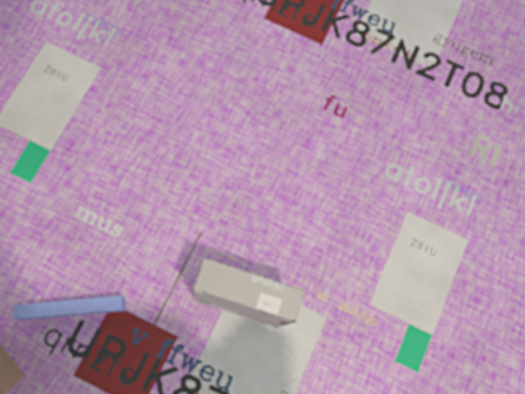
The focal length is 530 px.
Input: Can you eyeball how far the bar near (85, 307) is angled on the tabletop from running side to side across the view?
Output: About 7 deg
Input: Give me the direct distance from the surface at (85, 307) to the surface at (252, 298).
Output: About 14 cm
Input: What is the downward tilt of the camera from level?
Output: About 73 deg
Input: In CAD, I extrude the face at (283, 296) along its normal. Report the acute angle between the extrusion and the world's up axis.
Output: About 0 deg
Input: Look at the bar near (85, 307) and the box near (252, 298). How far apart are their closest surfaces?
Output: About 6 cm
